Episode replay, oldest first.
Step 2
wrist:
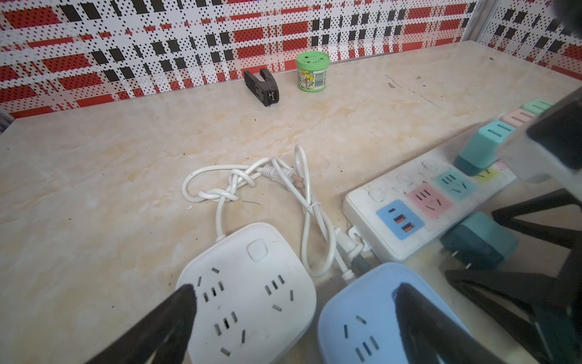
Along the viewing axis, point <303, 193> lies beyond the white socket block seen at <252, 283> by 9.1 centimetres.
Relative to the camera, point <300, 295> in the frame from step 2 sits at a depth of 16.0 centimetres.
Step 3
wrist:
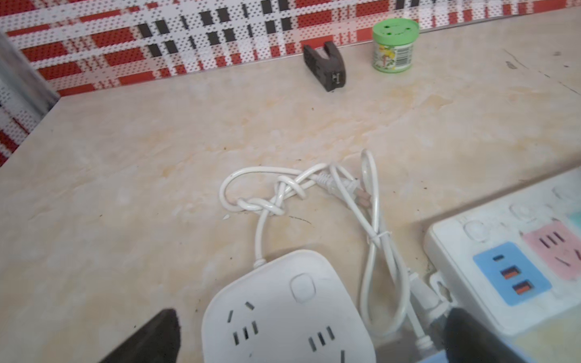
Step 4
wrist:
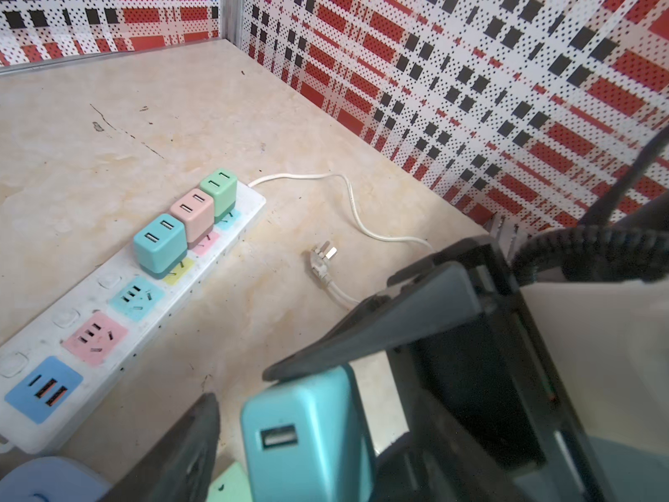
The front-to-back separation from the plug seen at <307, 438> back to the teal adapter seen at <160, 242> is 16.4 centimetres.
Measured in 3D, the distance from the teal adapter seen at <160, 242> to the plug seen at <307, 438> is 22.7 centimetres.
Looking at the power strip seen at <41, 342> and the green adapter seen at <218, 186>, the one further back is the green adapter.
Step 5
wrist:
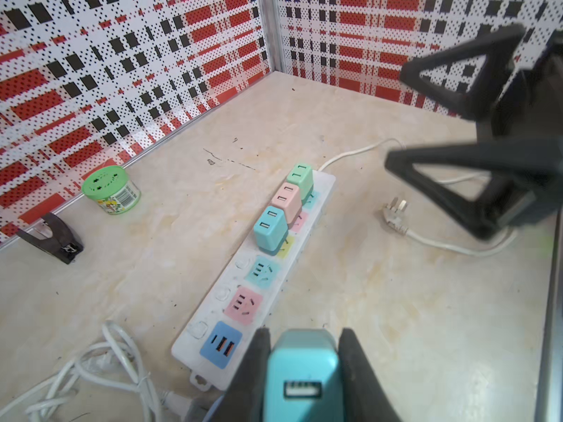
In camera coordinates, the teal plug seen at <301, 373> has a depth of 7.7 centimetres.
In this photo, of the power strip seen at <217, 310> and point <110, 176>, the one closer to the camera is the power strip seen at <217, 310>.
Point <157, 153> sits 55.2 centimetres from the camera.
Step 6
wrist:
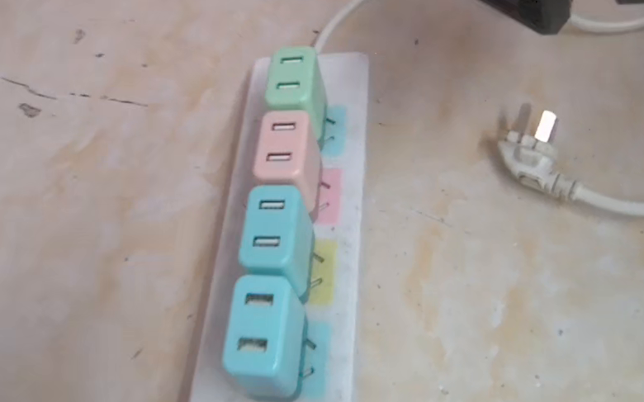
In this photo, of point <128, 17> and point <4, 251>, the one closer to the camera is point <4, 251>.
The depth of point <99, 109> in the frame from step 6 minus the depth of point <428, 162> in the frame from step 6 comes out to 6.6 centimetres.
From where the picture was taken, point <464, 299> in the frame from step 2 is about 18.2 centimetres away.
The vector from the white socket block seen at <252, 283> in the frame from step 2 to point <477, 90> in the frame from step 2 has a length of 53.5 centimetres.
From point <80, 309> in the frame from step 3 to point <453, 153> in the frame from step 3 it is 37.8 centimetres.
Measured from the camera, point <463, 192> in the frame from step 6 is 33.4 centimetres away.
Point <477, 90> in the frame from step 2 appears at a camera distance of 41.4 centimetres.
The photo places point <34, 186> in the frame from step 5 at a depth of 49.9 centimetres.
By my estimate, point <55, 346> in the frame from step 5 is 32.9 centimetres from the camera.
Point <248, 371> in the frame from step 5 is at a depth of 7.3 centimetres.
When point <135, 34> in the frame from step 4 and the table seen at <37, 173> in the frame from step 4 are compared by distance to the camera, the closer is the table seen at <37, 173> in the frame from step 4.
